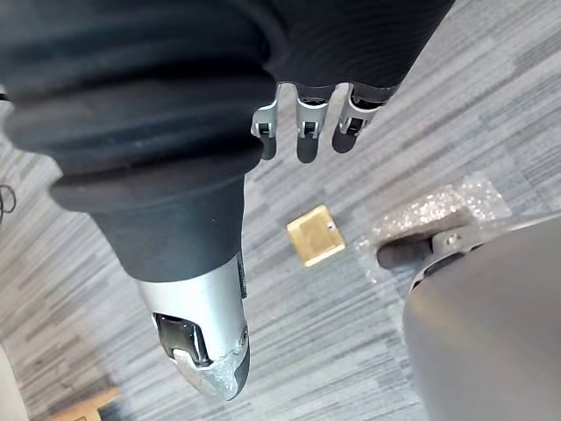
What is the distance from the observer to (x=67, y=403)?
1.004 metres

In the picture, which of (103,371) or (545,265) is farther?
(103,371)

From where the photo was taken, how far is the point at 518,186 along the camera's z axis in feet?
1.674

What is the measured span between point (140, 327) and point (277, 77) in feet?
3.235

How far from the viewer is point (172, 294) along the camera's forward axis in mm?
76

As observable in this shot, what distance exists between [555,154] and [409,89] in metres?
0.298

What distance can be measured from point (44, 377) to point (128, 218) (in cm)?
150.2

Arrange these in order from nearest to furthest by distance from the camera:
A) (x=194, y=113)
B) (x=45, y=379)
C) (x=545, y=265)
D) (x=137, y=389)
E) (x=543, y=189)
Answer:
(x=194, y=113), (x=545, y=265), (x=543, y=189), (x=137, y=389), (x=45, y=379)

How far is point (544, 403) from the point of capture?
109 mm

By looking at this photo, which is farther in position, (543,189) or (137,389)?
(137,389)

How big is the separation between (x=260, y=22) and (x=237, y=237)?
53 mm

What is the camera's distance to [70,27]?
41mm

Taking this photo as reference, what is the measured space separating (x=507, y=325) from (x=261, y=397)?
2.333 ft

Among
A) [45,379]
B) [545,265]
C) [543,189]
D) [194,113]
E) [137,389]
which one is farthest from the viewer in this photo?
[45,379]

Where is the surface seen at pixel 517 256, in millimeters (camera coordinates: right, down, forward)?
(161, 25, 174)

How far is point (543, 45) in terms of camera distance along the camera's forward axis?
1.625 feet

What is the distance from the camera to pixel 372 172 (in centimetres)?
61.1

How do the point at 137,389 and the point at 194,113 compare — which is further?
the point at 137,389

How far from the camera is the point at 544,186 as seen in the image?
0.495 metres

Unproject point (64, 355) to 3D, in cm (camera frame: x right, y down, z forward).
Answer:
(-80.6, 52.8, 102.3)

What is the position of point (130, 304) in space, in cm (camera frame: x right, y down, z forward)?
(-47.8, 28.6, 89.4)

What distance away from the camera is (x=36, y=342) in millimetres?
1108
